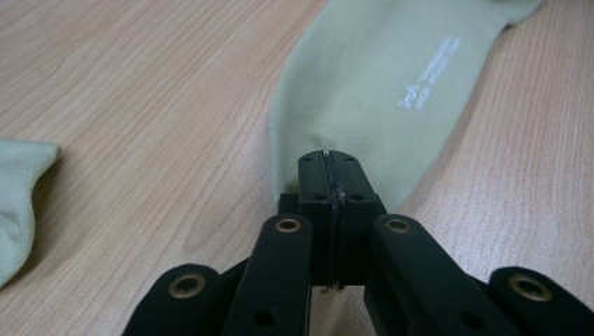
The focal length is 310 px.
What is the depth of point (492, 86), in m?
0.136
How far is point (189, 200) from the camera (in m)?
0.119
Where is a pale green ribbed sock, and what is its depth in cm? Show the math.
Position in the image: (388, 56)
Endpoints: (307, 31), (451, 127)
Apparent span = √((451 − 307)² + (127 − 31)²) = 173 px
Real span ≈ 7.0 cm
Distance = focal length × real span / apparent span = 310 × 7.0 / 173 = 12.5 cm
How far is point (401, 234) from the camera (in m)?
0.067
